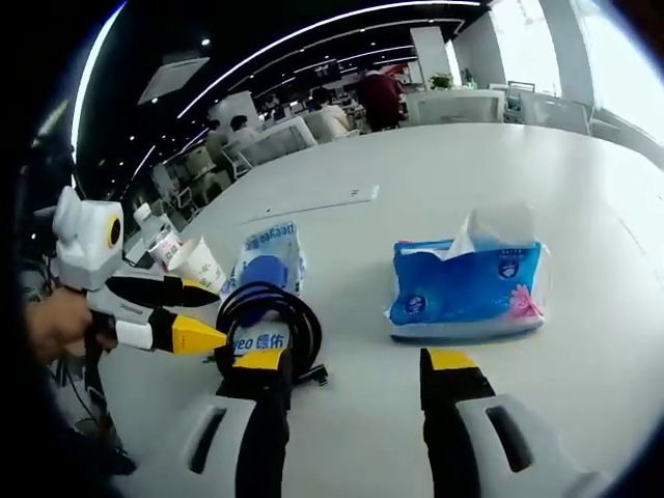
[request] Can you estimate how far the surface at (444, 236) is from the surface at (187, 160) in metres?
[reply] 5.071 meters.
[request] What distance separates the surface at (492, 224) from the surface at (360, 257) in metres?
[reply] 0.170 meters.
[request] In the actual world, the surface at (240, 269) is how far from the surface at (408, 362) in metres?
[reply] 0.275 meters.
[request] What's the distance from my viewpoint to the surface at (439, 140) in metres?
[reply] 0.581 meters.
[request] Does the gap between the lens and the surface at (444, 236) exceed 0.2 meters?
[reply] Yes.
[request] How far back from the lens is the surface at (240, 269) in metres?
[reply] 0.314 meters.
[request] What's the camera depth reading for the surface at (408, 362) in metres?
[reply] 0.168 meters.
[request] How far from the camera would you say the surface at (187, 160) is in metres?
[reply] 3.368 meters.
